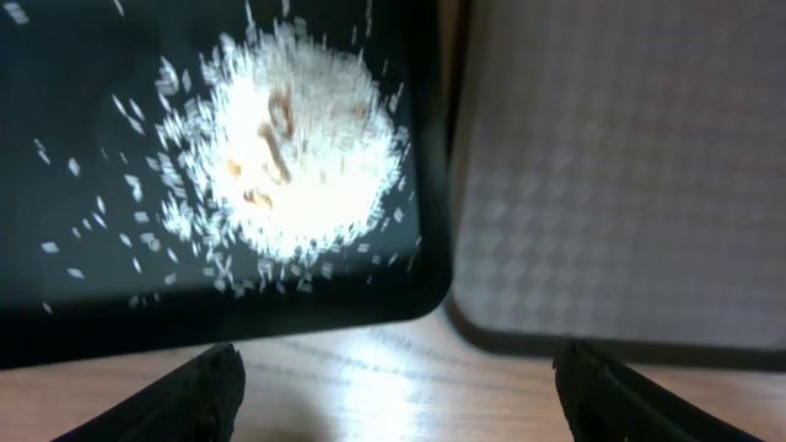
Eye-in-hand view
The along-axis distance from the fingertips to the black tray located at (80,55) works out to 5.8 inches.
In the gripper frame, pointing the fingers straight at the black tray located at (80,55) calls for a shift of 6.4 inches to the left and 2.4 inches up.
